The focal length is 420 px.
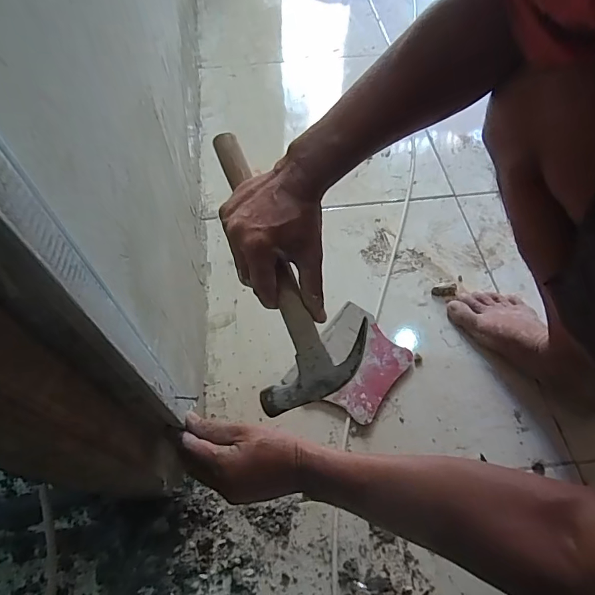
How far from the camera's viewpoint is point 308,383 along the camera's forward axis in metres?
0.40

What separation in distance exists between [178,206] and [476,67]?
44.7 centimetres

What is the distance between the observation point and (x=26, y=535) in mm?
511

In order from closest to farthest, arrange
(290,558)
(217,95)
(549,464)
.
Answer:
(290,558), (549,464), (217,95)

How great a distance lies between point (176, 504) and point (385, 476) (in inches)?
11.42

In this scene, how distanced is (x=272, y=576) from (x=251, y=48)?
43.09 inches

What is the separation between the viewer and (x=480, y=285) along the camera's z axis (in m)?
0.71

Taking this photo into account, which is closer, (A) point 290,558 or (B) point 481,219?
(A) point 290,558

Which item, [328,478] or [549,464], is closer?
[328,478]

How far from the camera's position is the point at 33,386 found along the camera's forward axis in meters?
0.25

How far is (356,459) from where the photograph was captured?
0.41 metres

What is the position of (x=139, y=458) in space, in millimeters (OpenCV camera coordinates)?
(-158, 160, 416)

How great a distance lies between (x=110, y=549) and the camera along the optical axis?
0.51m

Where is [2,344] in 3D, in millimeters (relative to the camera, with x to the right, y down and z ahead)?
(-157, 25, 221)

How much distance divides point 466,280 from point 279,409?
460 mm

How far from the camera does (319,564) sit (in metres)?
0.51

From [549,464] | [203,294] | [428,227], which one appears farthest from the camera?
[428,227]

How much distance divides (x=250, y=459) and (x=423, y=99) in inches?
14.88

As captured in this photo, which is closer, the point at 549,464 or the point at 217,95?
the point at 549,464

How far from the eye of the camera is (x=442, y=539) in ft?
1.11

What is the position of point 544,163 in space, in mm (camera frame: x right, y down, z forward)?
(218, -118, 375)

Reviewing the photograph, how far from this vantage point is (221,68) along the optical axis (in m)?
0.98

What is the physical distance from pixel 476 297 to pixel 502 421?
0.20 m
